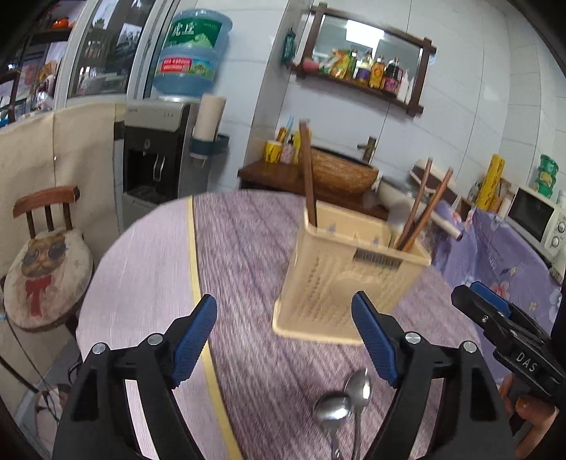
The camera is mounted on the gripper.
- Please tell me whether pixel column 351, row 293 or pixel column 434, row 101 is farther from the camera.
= pixel column 434, row 101
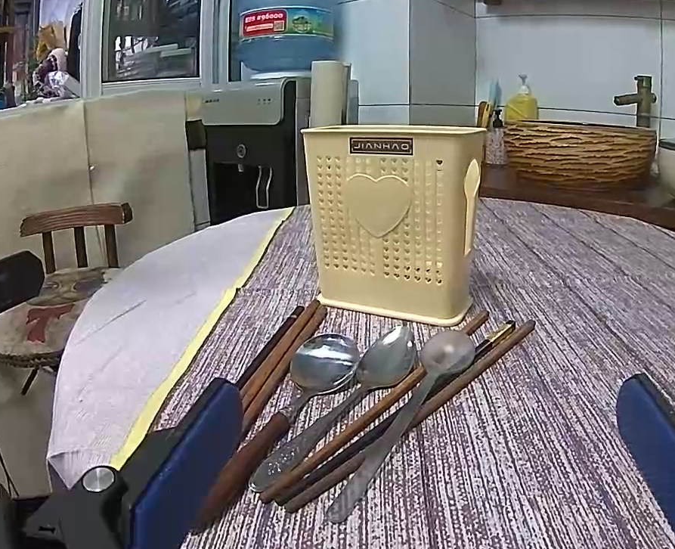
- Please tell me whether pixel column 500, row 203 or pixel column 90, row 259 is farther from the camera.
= pixel column 90, row 259
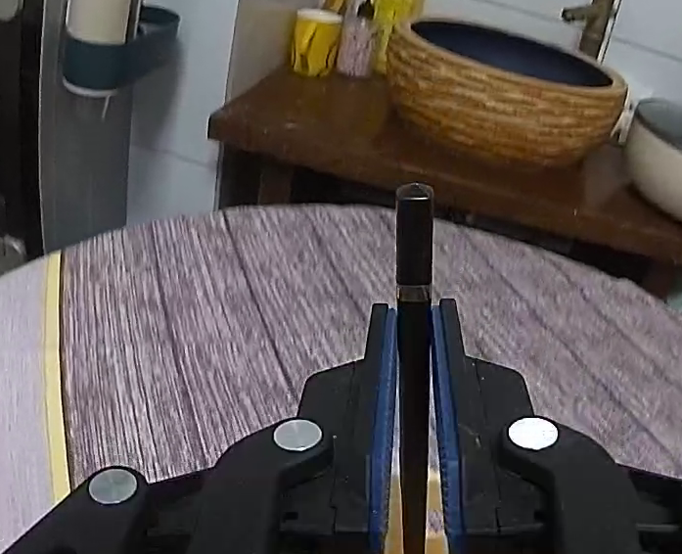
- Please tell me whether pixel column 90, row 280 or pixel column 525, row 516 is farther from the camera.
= pixel column 90, row 280
